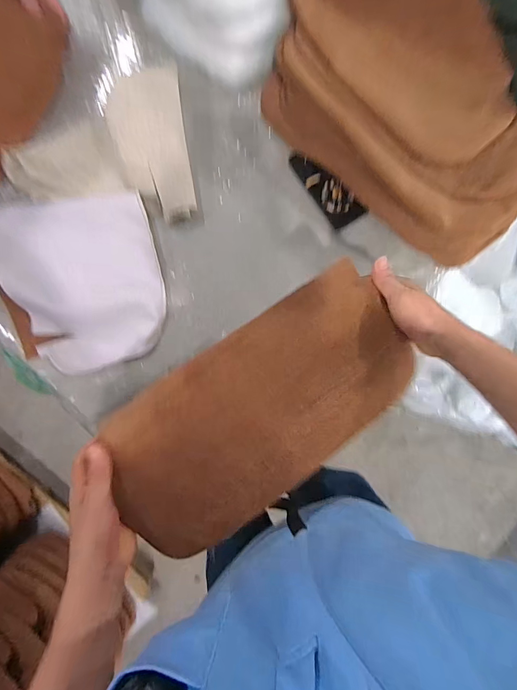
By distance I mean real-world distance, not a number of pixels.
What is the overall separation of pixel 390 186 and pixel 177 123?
1.232 feet

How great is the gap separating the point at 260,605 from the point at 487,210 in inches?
24.01

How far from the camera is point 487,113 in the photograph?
578 millimetres

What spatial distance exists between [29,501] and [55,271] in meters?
0.99

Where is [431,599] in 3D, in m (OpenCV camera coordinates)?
(0.110, 0.161, 0.216)

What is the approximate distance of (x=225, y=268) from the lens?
2.055 feet

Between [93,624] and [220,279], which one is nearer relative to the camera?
[93,624]

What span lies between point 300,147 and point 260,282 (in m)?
0.27

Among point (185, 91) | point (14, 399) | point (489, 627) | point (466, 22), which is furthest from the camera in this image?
point (14, 399)

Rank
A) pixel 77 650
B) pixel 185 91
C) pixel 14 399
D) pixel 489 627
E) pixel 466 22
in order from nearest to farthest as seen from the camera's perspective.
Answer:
1. pixel 489 627
2. pixel 77 650
3. pixel 466 22
4. pixel 185 91
5. pixel 14 399

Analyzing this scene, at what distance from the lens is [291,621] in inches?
9.85

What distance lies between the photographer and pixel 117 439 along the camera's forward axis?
39.0cm

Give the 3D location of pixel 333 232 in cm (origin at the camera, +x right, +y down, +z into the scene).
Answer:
(13.8, -20.8, 64.1)

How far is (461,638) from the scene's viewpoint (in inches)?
7.32

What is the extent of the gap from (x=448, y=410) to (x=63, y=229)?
1122 mm

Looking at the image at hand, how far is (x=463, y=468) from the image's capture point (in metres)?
1.31

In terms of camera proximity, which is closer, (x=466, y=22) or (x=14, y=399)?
(x=466, y=22)

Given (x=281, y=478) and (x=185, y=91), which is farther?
(x=185, y=91)

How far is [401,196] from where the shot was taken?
1.872 feet

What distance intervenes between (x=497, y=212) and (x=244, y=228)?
0.41 m

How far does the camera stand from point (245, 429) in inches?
17.11

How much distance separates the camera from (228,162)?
0.66 meters

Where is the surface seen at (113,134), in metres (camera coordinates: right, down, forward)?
(-0.242, -0.351, 0.587)
